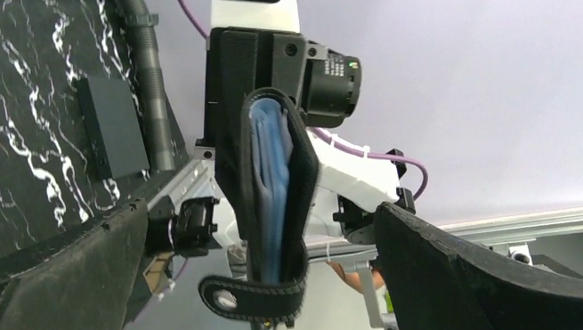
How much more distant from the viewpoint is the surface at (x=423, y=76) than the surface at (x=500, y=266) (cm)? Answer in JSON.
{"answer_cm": 65.9}

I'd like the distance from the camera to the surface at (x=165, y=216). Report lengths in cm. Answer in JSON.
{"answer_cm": 70.9}

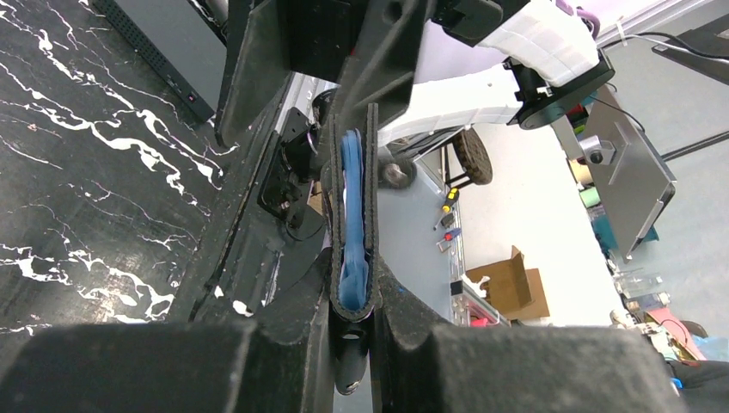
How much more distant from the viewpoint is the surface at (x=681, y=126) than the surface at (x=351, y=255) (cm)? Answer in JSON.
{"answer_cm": 236.5}

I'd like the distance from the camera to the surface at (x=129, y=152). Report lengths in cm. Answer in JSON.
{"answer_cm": 35.6}

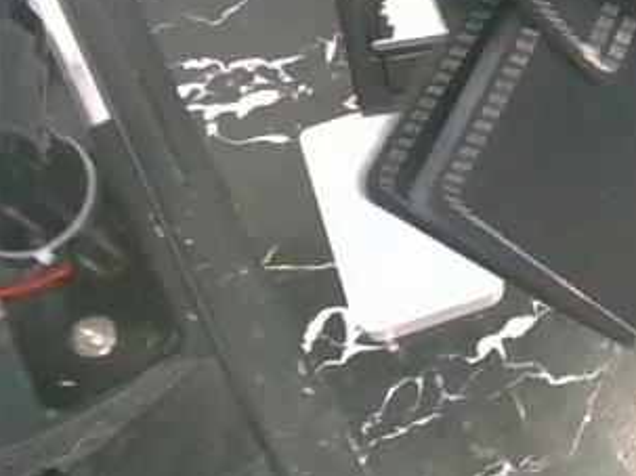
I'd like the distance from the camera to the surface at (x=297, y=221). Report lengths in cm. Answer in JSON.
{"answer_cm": 44.6}

